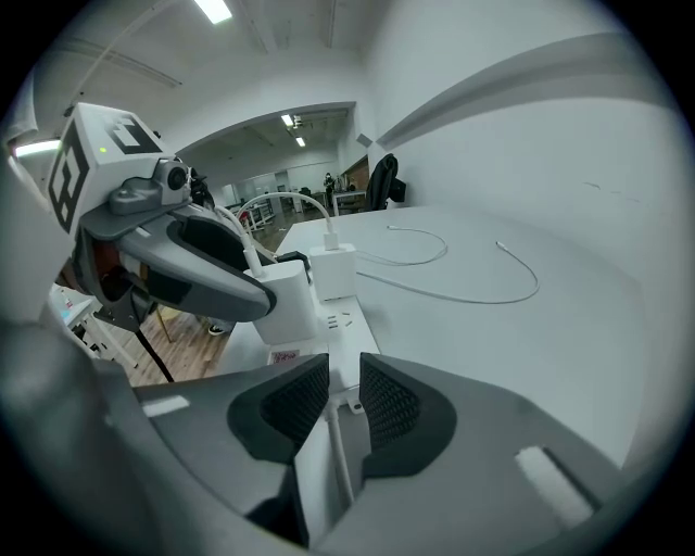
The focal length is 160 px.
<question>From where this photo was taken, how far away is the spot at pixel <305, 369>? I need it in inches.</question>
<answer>Estimated at 3.2 in.</answer>
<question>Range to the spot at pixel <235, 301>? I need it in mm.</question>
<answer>Depth: 86 mm.</answer>
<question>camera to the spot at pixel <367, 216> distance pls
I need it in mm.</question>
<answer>It's 739 mm away.</answer>
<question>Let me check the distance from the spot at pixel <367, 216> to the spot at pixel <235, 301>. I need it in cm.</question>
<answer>About 73.3 cm, straight-line.</answer>
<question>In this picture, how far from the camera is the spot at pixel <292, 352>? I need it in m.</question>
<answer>I'd say 0.131 m.</answer>
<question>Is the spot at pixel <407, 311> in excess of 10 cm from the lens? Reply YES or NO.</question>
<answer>YES</answer>
